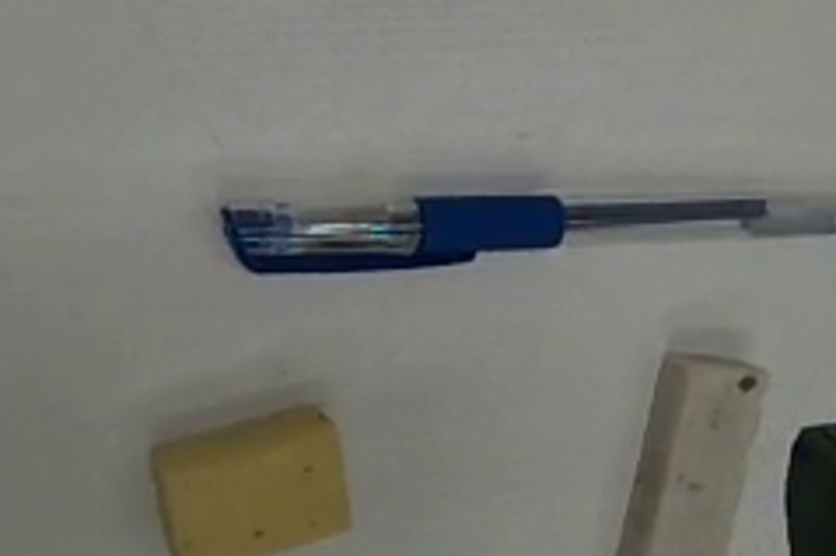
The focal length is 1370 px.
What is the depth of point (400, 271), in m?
0.250
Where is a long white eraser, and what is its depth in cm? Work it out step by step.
Position in the image: (704, 407)
Edges: (639, 472), (741, 496)
Apparent size = sqrt((741 - 639)^2 + (496 - 472)^2) = 105 px
Real size ≈ 2.2 cm
Distance from the camera = focal length * real size / apparent size = 1370 * 2.2 / 105 = 28.7 cm
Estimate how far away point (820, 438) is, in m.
0.141
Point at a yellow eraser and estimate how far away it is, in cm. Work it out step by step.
Position in the image: (246, 491)
Edges: (164, 515), (339, 468)
Apparent size = sqrt((339 - 164)^2 + (515 - 468)^2) = 181 px
Real size ≈ 3.2 cm
Distance from the camera = focal length * real size / apparent size = 1370 * 3.2 / 181 = 24.2 cm
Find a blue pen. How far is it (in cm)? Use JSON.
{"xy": [435, 229], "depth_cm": 24.6}
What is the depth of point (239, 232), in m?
0.232
